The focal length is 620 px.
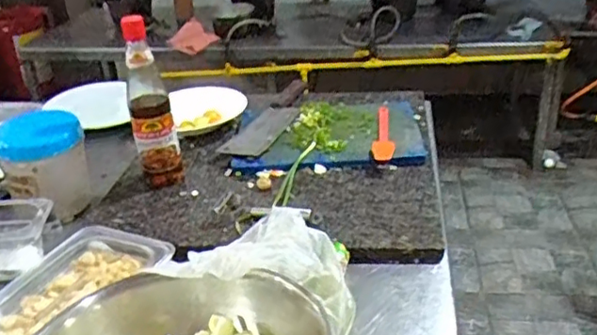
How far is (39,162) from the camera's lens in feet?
3.222

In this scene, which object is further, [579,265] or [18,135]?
[579,265]

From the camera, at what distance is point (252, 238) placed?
31.72 inches

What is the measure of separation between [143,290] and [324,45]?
2.085 metres

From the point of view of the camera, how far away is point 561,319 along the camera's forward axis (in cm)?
208.5

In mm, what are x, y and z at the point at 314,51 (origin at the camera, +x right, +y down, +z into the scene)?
(71, -502, 2677)

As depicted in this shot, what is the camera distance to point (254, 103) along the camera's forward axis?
131.0 centimetres

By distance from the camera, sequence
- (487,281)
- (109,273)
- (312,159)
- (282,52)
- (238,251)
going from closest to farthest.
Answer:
(238,251), (109,273), (312,159), (487,281), (282,52)

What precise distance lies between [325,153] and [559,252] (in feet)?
5.735

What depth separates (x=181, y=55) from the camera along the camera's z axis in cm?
264.9

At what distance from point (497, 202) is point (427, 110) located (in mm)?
1662

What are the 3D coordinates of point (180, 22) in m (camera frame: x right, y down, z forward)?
(-0.538, -0.662, 2.820)

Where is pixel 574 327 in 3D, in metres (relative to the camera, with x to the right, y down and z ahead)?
(0.917, 0.533, 2.059)

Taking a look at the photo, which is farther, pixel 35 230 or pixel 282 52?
pixel 282 52

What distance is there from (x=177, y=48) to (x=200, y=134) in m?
1.523

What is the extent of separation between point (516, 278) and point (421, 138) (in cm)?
143.8

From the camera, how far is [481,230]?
2613mm

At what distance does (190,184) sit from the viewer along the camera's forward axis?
108.3 cm

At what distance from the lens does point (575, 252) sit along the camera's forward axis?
8.209 ft

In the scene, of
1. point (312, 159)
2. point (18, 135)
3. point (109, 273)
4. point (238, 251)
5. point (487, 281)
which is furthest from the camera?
point (487, 281)

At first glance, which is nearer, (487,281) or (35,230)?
(35,230)

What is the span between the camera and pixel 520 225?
8.891ft

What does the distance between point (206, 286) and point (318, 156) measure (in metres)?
0.466
